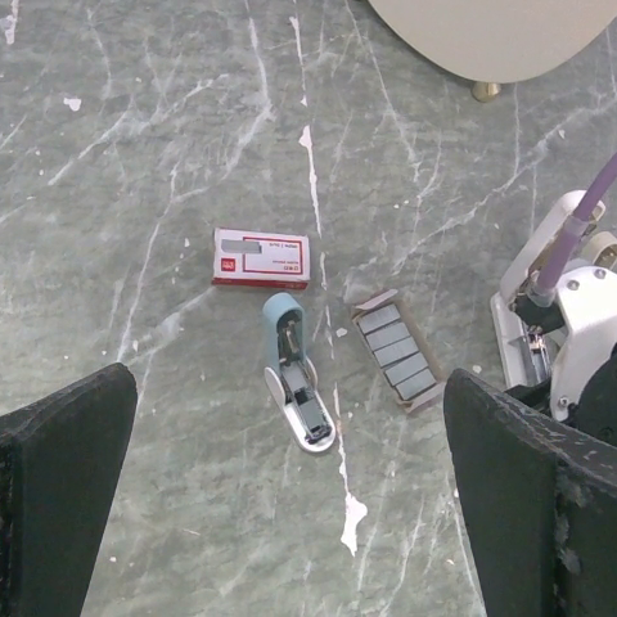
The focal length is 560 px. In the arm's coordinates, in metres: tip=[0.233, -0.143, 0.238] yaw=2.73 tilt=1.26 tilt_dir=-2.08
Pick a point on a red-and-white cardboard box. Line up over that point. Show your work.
Red-and-white cardboard box: at (260, 260)
Spot straight below the gripper: (196, 458)
Offset right in the image: about 0.032 m
Offset up in the image: about 0.135 m
Image right, in the arm's axes = (cos(yaw), sin(yaw)) = (cos(2.73), sin(2.73)) = (-0.916, 0.400)
Image up, in the arm's axes = (-sin(yaw), cos(yaw)) = (-0.400, -0.916)
Move = offset right * image right + offset up * image up = 0.032 * (-0.916, 0.400) + 0.135 * (-0.400, -0.916) = (-0.083, -0.111) m
Target = tip + move = (0.233, -0.143) + (-0.083, -0.111) = (0.150, -0.254) m
Length of the move = sqrt((-0.083)^2 + (-0.111)^2) = 0.139 m
Lined up before moving (within 0.02 m)? 0.139 >= 0.02, so no
